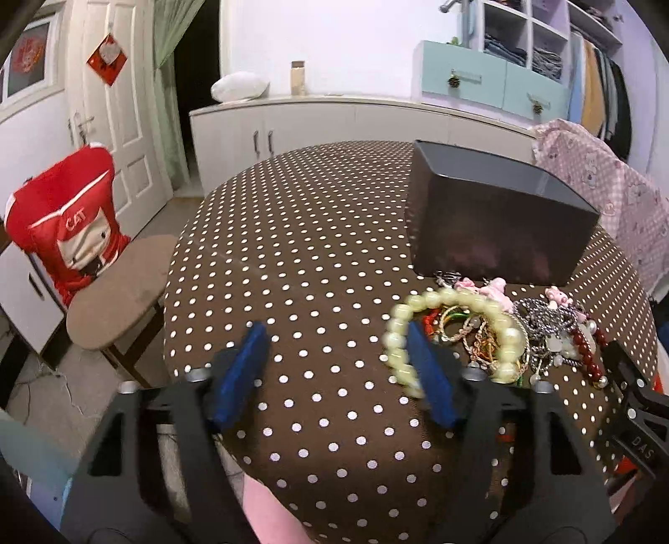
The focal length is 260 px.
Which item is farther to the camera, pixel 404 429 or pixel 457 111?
pixel 457 111

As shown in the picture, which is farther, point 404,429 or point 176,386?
point 404,429

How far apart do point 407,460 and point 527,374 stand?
0.079 metres

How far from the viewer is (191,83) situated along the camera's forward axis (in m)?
1.532

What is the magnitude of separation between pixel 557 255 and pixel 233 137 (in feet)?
3.833

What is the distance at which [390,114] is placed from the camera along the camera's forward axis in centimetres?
83.9

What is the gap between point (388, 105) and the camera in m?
0.819

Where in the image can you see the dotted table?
[317,259]

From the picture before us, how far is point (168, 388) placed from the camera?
0.201 ft

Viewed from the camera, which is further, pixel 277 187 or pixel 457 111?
pixel 457 111

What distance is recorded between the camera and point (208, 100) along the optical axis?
1609 mm

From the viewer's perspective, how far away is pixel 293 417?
9.0 cm

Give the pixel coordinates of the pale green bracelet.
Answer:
(455, 334)

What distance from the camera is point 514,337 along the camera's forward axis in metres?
0.102

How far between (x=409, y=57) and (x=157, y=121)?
6.164 ft

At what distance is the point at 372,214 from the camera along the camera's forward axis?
0.222 meters

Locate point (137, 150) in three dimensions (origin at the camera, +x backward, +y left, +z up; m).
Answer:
(-1.361, 1.470, 0.801)

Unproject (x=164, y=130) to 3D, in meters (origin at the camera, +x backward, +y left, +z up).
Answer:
(-1.614, 1.441, 1.081)

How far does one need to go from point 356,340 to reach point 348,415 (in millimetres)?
39
